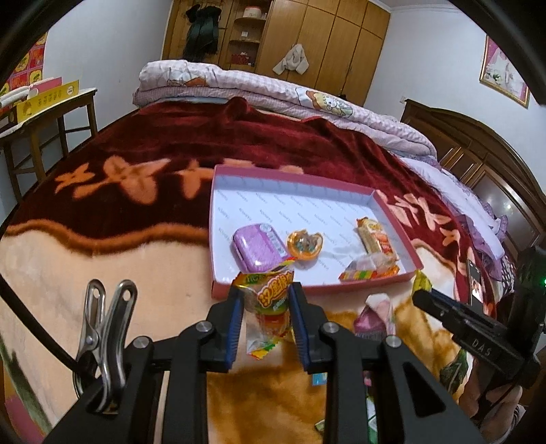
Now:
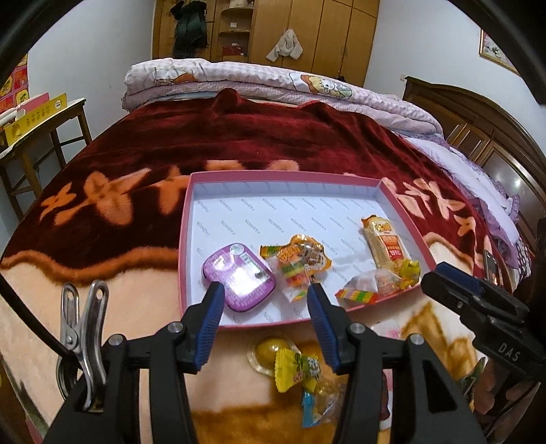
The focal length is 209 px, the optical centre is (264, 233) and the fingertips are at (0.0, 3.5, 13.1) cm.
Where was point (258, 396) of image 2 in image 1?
[272, 357]
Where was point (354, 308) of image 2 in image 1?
[355, 282]
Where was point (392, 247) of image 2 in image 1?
[383, 242]
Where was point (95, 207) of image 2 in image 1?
[119, 185]
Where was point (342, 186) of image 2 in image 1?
[340, 192]
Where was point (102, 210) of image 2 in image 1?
[126, 188]
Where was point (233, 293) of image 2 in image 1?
[256, 262]
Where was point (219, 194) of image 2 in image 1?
[237, 186]
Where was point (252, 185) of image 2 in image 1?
[265, 182]
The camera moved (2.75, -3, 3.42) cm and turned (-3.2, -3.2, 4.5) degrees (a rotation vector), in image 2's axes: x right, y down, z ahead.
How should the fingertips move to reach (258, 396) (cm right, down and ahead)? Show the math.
In image 1: (272, 357)
Lens distortion: too large to triangulate
Depth: about 12.3 cm
Right of the camera: about -0.4 cm
Down from the camera: about 12.3 cm
From the fingertips = (right, down, depth) - fingertips = (-0.4, 12.3, 12.3) - (0.0, 3.5, 13.1) = (-0.4, 8.8, -0.8) cm
Between the fingers? no
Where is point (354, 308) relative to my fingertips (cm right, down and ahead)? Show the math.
In image 1: (355, 282)
Lens distortion: too large to triangulate
Depth: about 14.9 cm
Right of the camera: about 7.2 cm
Down from the camera: about 6.0 cm
From the fingertips = (right, down, depth) - fingertips = (7.2, 6.0, 14.9) - (0.0, 3.5, 13.1) = (7.2, 2.5, 1.8) cm
Between the fingers? no
